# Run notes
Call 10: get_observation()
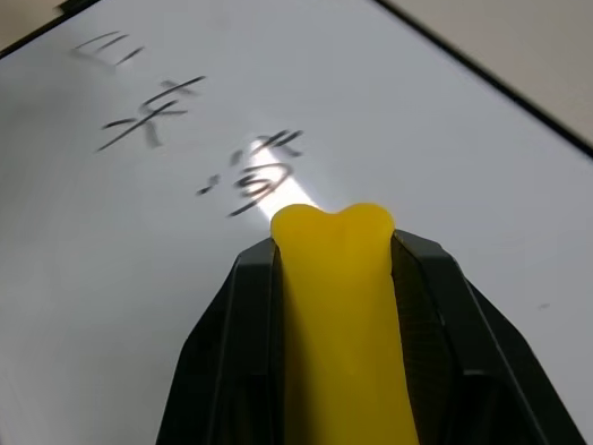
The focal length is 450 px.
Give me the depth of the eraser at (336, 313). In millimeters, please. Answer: 90 millimeters.
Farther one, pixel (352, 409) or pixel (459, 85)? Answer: Pixel (459, 85).
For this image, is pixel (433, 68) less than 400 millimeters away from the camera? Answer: Yep.
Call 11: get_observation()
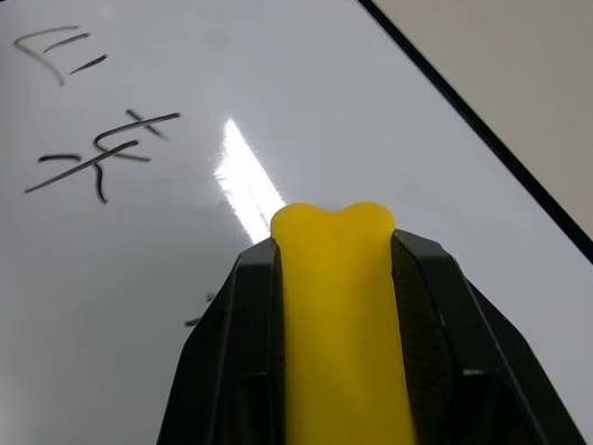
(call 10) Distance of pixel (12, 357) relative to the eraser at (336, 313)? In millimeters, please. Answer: 120 millimeters.
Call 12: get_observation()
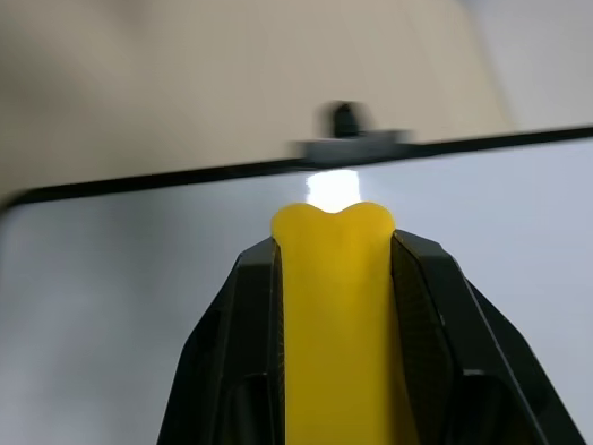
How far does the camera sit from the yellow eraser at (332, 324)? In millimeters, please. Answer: 90 millimeters.
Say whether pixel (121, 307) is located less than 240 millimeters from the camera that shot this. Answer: Yep.
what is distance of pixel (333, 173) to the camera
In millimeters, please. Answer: 129 millimeters.
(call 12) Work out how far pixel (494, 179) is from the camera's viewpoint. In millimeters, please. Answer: 130 millimeters.
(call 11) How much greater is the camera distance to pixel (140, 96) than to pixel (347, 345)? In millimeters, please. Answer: 62 millimeters.
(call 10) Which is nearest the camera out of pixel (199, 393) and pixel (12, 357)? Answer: Pixel (199, 393).
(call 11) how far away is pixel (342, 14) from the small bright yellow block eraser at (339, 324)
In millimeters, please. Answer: 123 millimeters.
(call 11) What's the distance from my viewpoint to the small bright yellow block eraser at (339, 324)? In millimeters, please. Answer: 87 millimeters.
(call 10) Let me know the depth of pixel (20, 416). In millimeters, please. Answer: 139 millimeters.
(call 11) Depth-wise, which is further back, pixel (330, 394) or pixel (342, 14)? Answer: Pixel (342, 14).
